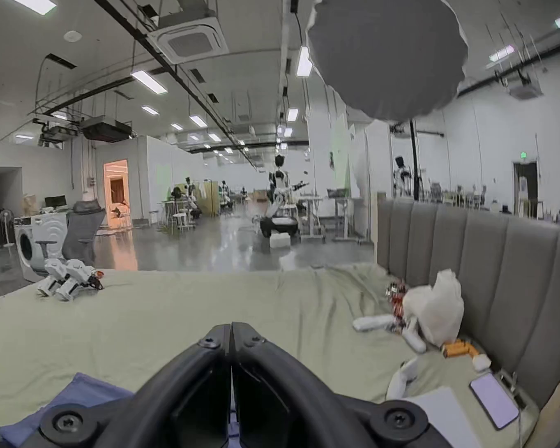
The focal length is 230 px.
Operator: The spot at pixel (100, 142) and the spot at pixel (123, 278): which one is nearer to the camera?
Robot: The spot at pixel (123, 278).
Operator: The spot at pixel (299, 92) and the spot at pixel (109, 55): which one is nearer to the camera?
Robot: The spot at pixel (109, 55).
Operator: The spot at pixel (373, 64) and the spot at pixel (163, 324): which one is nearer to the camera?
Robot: The spot at pixel (163, 324).
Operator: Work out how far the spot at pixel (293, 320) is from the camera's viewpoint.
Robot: About 73.9 cm.
